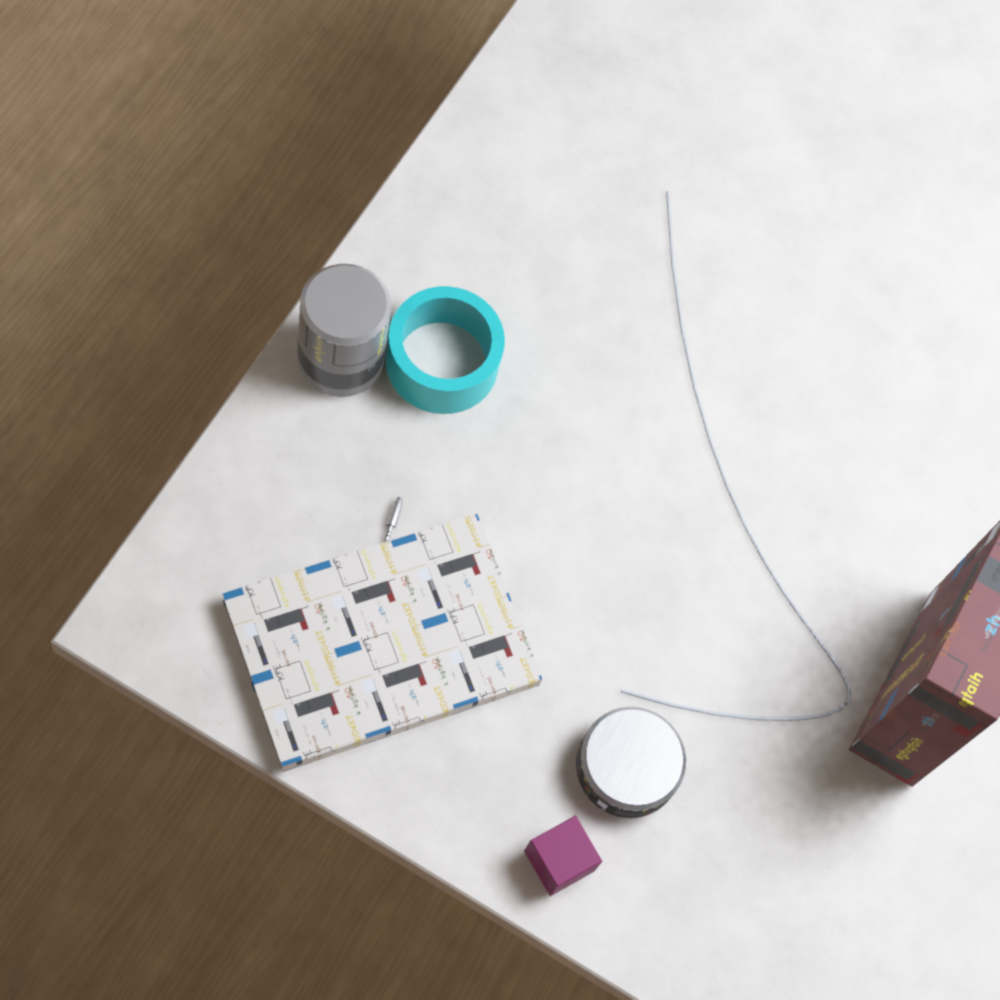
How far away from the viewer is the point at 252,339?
2.55 m

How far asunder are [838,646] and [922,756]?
5.45 inches

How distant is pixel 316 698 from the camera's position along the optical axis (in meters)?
1.62

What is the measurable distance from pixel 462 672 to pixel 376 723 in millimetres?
82

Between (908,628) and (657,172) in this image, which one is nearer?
(908,628)

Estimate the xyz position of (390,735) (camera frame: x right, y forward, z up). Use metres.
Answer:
(-0.088, 1.636, -0.189)

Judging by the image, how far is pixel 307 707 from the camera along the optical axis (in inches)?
63.71

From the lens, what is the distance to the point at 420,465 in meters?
1.73

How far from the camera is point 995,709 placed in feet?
4.88

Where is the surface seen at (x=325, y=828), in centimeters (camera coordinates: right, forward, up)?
(-20.0, 233.6, -37.6)

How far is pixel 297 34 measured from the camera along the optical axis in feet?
8.94

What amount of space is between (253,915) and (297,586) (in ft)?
2.49

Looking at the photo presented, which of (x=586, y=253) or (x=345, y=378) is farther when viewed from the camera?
(x=586, y=253)

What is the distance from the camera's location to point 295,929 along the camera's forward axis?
7.515 feet

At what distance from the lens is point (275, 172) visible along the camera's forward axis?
104.10 inches

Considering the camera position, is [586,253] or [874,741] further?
[586,253]

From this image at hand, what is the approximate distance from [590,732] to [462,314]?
1.260 ft
